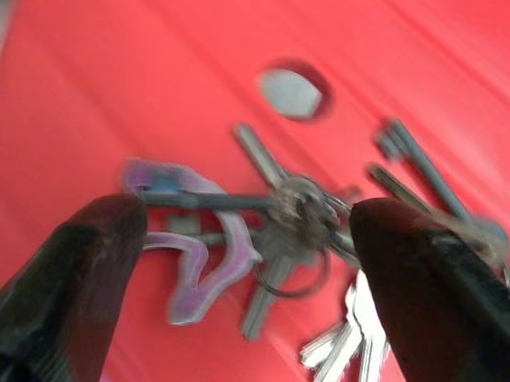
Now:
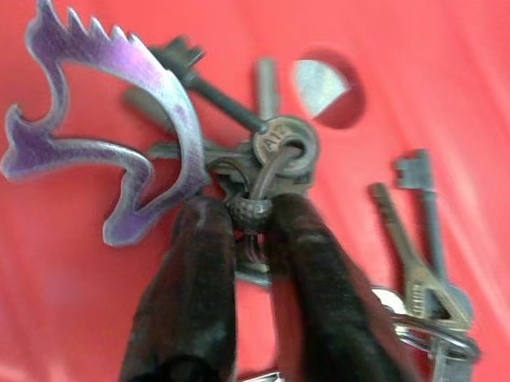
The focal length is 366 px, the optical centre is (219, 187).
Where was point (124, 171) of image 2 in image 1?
moved
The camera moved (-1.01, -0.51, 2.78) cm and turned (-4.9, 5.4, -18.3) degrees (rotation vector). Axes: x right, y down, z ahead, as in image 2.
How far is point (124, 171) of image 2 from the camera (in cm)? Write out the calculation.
Match in image 1: it moved, so can't triangulate
Depth ≈ 10.5 cm
